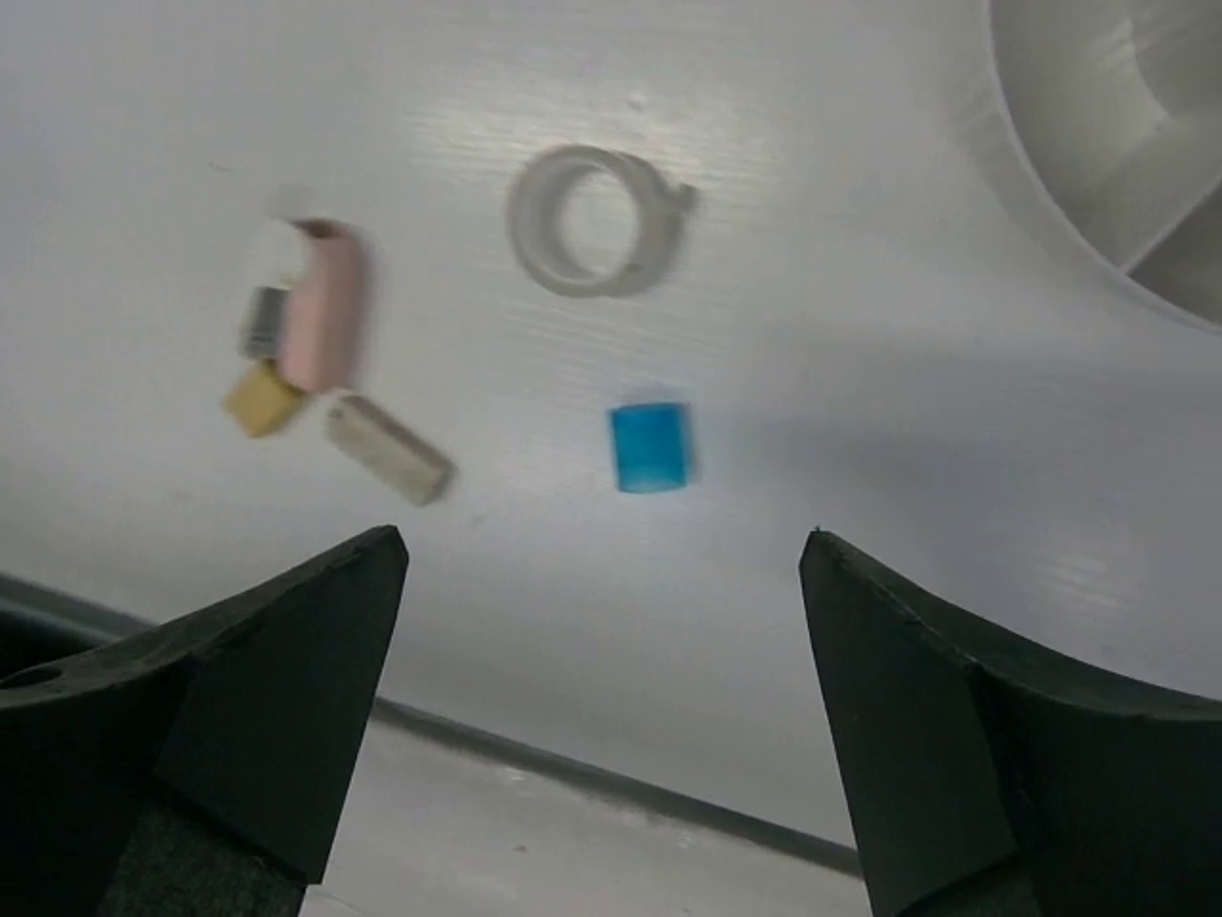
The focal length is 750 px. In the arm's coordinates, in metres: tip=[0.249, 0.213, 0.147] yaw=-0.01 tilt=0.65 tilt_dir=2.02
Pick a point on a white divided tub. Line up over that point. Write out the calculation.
White divided tub: at (1089, 115)
Where the gripper would land: (733, 403)
Offset right in the image ≈ 0.098 m
Offset up in the image ≈ 0.092 m
Image right, in the arm's axes = (cos(yaw), sin(yaw)) = (cos(-0.01), sin(-0.01)) = (1.000, -0.010)
Image up, in the arm's axes = (-sin(yaw), cos(yaw)) = (0.010, 1.000)
Move = offset right * image right + offset up * image up = 0.098 * (1.000, -0.010) + 0.092 * (0.010, 1.000) = (0.099, 0.091) m
Goal = tip + move = (0.249, 0.213) + (0.099, 0.091) = (0.348, 0.304) m
Distance to move = sqrt(0.099^2 + 0.091^2) = 0.134 m
Lined up already (within 0.02 m)? 0.134 >= 0.02, so no
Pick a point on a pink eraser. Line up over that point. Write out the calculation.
Pink eraser: at (325, 302)
Where the gripper would land: (733, 403)
Offset right in the image ≈ -0.152 m
Offset up in the image ≈ 0.033 m
Image right, in the arm's axes = (cos(yaw), sin(yaw)) = (cos(-0.01), sin(-0.01)) = (1.000, -0.010)
Image up, in the arm's axes = (-sin(yaw), cos(yaw)) = (0.010, 1.000)
Move = offset right * image right + offset up * image up = -0.152 * (1.000, -0.010) + 0.033 * (0.010, 1.000) = (-0.152, 0.035) m
Goal = tip + move = (0.249, 0.213) + (-0.152, 0.035) = (0.097, 0.248) m
Distance to move = sqrt((-0.152)^2 + 0.035^2) = 0.156 m
Lined up already (within 0.02 m)? 0.156 >= 0.02, so no
